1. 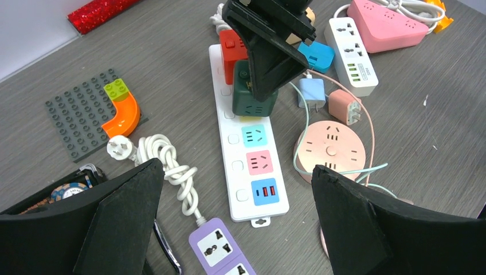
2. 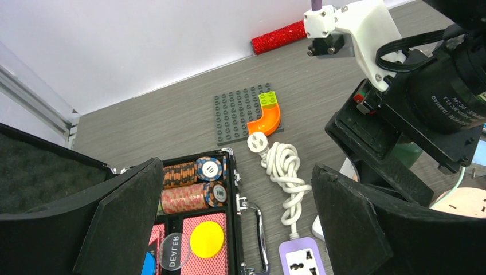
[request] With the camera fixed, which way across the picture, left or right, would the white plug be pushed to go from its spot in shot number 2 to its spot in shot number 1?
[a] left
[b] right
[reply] a
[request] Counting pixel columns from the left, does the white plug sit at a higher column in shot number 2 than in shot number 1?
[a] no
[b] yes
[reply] b
